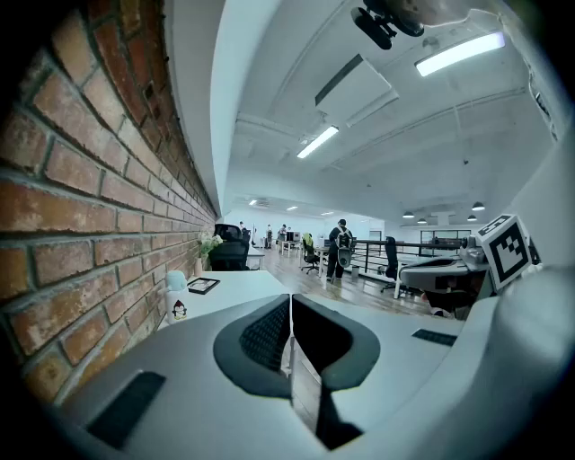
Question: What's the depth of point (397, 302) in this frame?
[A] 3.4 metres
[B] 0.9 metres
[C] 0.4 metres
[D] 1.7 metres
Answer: [D]

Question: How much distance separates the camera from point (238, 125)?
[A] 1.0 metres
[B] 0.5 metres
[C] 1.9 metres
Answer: [C]

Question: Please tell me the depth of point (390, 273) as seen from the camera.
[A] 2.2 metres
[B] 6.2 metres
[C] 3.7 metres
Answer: [A]

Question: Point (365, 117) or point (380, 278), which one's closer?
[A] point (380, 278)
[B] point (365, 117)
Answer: [B]

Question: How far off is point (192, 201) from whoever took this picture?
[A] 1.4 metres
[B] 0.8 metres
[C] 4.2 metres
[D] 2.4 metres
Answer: [B]

